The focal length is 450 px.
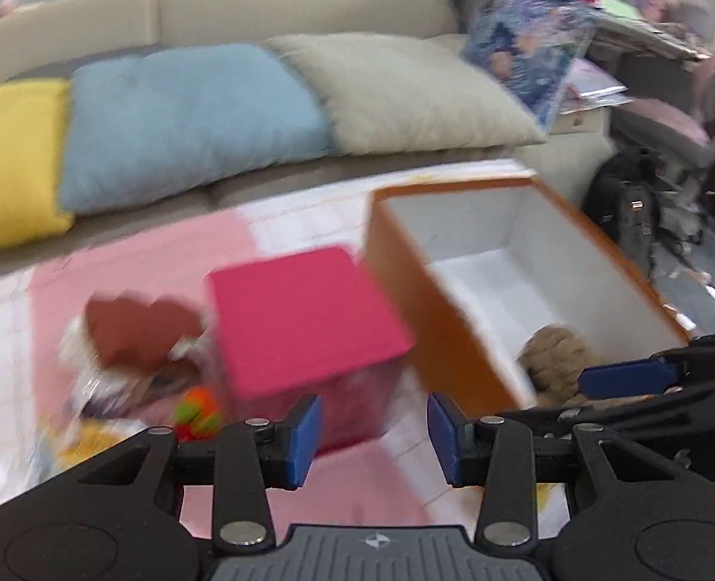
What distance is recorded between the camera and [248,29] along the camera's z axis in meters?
1.061

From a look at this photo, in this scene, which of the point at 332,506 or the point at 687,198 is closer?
the point at 332,506

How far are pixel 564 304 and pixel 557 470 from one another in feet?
1.448

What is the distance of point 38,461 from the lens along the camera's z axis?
264 millimetres

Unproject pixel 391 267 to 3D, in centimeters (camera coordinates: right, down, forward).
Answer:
(3.1, -2.1, 41.0)

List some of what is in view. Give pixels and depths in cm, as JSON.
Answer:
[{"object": "small orange-green toy", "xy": [198, 412], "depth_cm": 31.7}, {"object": "pink cube box", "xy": [309, 310], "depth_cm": 30.3}]

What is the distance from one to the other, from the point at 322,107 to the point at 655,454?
68.4cm

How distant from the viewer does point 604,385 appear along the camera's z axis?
0.627 ft

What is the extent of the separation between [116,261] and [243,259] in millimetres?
160

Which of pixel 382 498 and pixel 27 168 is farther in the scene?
pixel 27 168

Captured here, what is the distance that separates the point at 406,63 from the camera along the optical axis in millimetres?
767

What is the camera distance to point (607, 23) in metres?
0.997

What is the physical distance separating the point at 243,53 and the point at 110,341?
63.9 cm

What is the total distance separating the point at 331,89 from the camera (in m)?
0.671

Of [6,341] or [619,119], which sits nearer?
[6,341]

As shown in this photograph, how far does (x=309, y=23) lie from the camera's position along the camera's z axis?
1132 mm

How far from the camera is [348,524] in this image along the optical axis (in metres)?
0.305

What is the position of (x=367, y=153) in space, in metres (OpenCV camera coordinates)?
(0.015, -0.209, 0.664)
